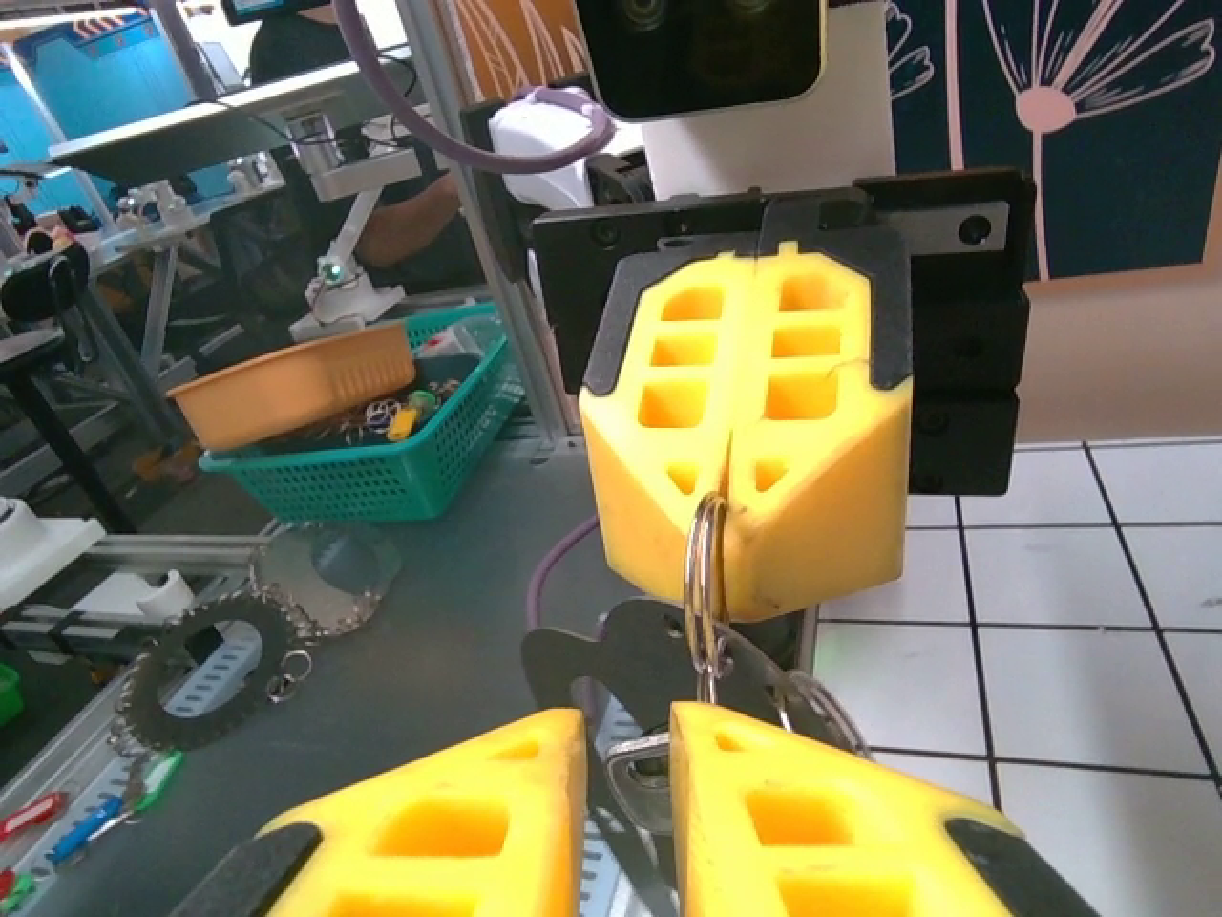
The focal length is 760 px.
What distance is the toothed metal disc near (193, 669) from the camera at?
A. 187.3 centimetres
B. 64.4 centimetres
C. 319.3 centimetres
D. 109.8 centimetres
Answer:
B.
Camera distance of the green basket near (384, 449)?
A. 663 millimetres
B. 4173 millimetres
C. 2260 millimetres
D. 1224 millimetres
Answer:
A.
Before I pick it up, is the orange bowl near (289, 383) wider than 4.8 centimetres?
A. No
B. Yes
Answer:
B.
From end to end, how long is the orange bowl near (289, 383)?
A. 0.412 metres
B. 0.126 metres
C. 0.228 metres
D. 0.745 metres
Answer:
C.
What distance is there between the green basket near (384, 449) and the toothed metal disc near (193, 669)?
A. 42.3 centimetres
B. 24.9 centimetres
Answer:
B.
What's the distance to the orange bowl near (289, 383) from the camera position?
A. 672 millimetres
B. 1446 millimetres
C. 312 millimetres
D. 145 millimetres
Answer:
A.
